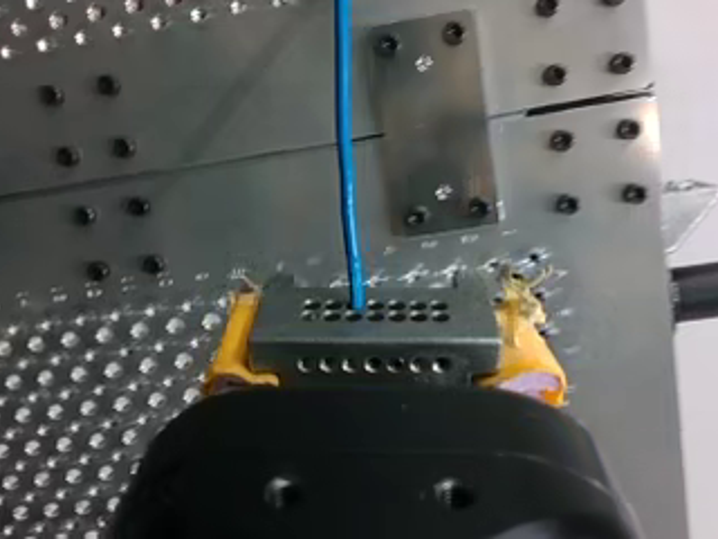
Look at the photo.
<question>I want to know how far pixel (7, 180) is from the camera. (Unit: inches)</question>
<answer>about 14.0 inches</answer>
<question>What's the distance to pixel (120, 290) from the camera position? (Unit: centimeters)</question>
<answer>about 36.2 centimeters</answer>
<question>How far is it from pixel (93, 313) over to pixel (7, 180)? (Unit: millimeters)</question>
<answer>about 81 millimeters</answer>
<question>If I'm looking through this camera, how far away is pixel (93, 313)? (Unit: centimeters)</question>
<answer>about 36.7 centimeters</answer>
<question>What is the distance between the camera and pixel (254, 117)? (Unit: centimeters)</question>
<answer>about 33.4 centimeters</answer>
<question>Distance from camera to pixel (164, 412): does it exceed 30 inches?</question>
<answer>no</answer>
